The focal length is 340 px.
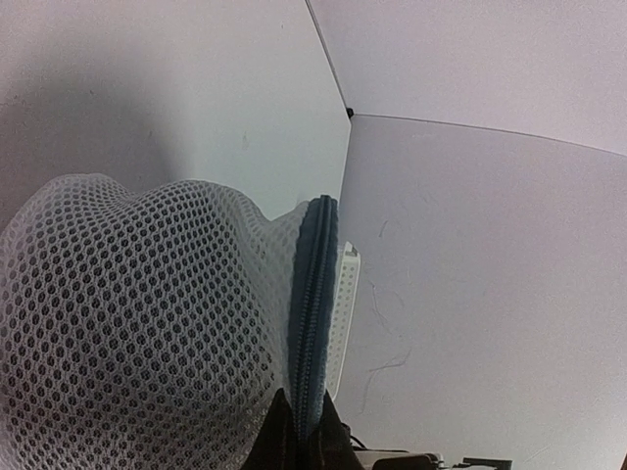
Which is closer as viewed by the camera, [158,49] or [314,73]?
[158,49]

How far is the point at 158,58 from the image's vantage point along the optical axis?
19.4cm

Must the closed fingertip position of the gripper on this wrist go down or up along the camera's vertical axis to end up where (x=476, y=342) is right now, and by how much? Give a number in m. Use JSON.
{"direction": "down", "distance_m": 0.210}

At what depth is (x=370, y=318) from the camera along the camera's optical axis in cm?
76.2

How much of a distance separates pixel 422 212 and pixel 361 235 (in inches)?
6.18

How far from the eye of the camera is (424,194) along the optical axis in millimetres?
773

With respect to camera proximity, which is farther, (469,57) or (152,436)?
(469,57)

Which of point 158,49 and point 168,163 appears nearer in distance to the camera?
point 158,49

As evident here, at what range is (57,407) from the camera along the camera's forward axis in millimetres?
79

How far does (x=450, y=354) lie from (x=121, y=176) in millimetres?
757

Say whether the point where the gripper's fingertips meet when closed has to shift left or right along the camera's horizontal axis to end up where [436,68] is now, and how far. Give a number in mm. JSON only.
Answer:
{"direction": "right", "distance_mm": 265}

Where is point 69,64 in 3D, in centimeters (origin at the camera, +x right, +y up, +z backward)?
(-12.5, 8.8, -13.1)

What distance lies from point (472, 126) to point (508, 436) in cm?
79.5

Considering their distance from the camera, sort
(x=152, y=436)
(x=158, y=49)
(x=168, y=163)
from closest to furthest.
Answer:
(x=152, y=436) < (x=158, y=49) < (x=168, y=163)

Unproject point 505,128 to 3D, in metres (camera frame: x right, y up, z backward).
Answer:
(0.512, 0.260, -0.728)

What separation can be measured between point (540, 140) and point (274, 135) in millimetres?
733

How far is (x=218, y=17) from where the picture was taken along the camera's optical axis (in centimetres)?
24.6

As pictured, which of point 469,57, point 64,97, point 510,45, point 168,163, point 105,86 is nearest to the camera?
point 64,97

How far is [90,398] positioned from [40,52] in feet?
0.52

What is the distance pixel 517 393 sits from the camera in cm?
63.1

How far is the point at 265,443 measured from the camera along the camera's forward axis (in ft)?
0.21

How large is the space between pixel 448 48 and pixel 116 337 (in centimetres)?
65.3

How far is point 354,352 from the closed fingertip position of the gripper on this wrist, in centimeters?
71.6

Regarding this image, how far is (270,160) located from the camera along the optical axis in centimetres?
39.8

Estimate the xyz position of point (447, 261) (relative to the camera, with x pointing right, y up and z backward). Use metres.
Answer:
(0.332, -0.075, -0.736)

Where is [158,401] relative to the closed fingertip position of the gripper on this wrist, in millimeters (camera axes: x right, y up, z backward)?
(-47, -4, 1)

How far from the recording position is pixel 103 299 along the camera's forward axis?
9.7 cm
